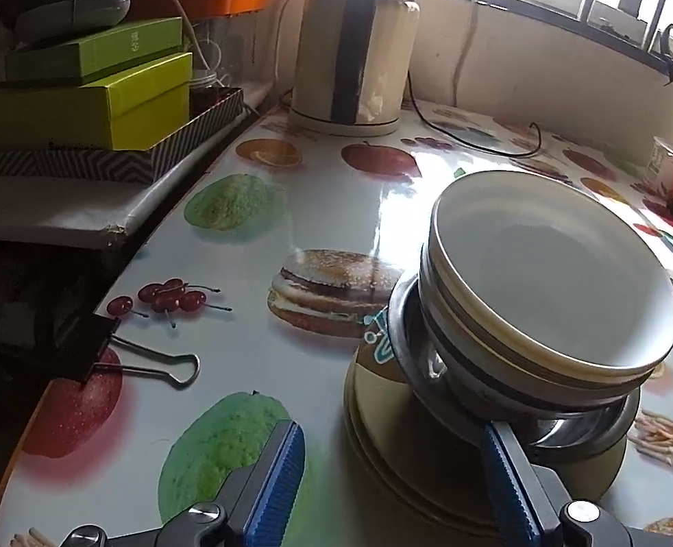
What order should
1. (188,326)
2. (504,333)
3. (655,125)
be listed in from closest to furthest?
(504,333) → (188,326) → (655,125)

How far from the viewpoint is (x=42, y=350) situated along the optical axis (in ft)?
1.666

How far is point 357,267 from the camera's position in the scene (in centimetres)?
29.8

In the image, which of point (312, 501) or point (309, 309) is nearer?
point (312, 501)

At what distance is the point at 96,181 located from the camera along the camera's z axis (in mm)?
381

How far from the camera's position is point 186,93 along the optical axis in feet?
1.475

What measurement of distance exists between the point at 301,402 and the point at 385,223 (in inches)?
7.14

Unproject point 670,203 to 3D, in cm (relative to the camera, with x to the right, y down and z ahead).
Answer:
(50.0, -12.6, 48.9)

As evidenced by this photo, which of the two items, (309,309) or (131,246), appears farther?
(131,246)

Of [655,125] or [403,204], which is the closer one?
[403,204]

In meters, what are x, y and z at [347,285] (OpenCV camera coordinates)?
(0.008, 0.008, 0.283)

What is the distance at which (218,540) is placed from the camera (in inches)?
2.73

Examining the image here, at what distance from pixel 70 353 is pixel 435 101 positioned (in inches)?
26.25

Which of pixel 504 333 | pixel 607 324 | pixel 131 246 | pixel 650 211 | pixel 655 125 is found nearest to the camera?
pixel 504 333

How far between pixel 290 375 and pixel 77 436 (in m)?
0.124

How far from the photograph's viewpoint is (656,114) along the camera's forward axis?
1.947ft

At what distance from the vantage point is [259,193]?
1.197 ft

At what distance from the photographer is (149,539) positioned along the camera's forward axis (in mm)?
68

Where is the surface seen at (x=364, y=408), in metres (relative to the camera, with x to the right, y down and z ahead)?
(0.011, 0.058, 0.175)

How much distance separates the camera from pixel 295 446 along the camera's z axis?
0.108m

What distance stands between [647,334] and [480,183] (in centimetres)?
9.7

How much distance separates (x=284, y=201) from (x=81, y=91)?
0.238 metres

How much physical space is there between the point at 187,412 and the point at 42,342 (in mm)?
478
